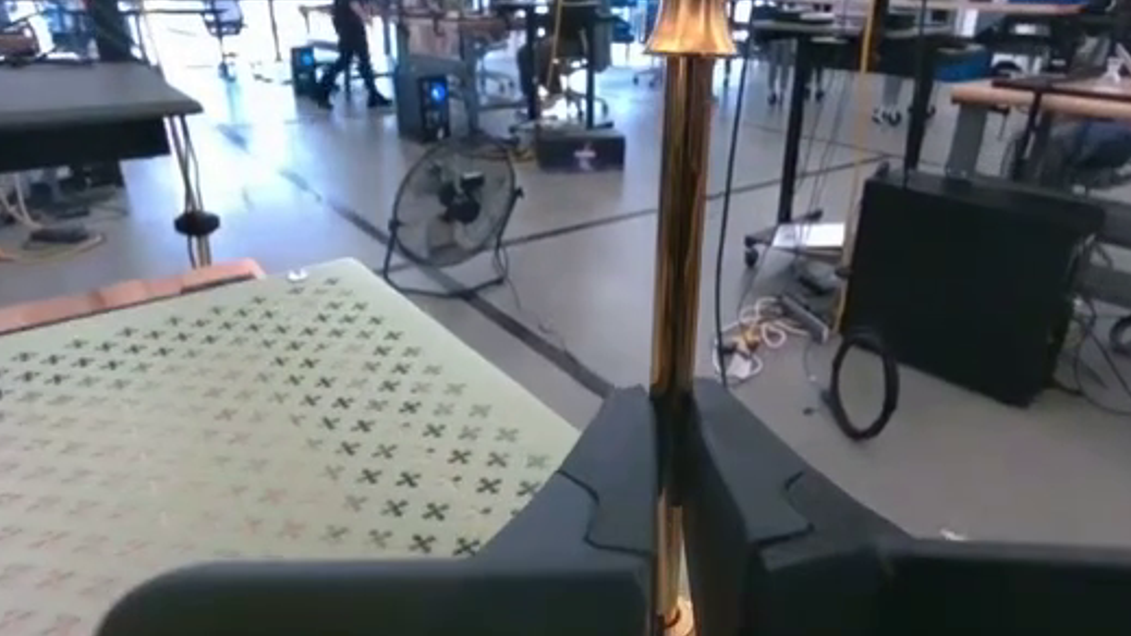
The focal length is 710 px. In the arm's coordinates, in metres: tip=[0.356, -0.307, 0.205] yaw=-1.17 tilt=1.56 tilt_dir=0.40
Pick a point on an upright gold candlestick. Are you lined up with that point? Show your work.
Upright gold candlestick: at (676, 155)
Where the gripper would land if lowered straight down: (659, 411)
Gap right in the image: about 0.000 m
Gap up in the image: about -0.003 m
Image right, in the arm's axes = (cos(yaw), sin(yaw)) = (cos(-1.17), sin(-1.17)) = (0.390, -0.921)
Image up, in the arm's axes = (-sin(yaw), cos(yaw)) = (0.921, 0.390)
Move = gap right * image right + gap up * image up = 0.000 * (0.390, -0.921) + (-0.003) * (0.921, 0.390) = (-0.003, -0.001) m
Target = tip + move = (0.356, -0.307) + (-0.003, -0.001) = (0.353, -0.308) m
Length of the move = sqrt((-0.003)^2 + (-0.001)^2) = 0.003 m
Lined up (within 0.02 m)? 0.003 < 0.02, so yes
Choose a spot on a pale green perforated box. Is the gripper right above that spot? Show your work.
Pale green perforated box: at (184, 438)
Where the gripper would land if lowered straight down: (659, 411)
Gap right in the image: about -0.135 m
Gap up in the image: about 0.092 m, ignoring height (the point only appears below the landing spot because of the viewpoint)
Image right, in the arm's axes = (cos(yaw), sin(yaw)) = (cos(-1.17), sin(-1.17)) = (0.390, -0.921)
Image up, in the arm's axes = (-sin(yaw), cos(yaw)) = (0.921, 0.390)
Move = gap right * image right + gap up * image up = -0.135 * (0.390, -0.921) + 0.092 * (0.921, 0.390) = (0.032, 0.160) m
Target = tip + move = (0.356, -0.307) + (0.032, 0.160) = (0.388, -0.147) m
Length of the move = sqrt(0.032^2 + 0.160^2) = 0.163 m
Lined up (within 0.02 m)? 0.163 >= 0.02, so no
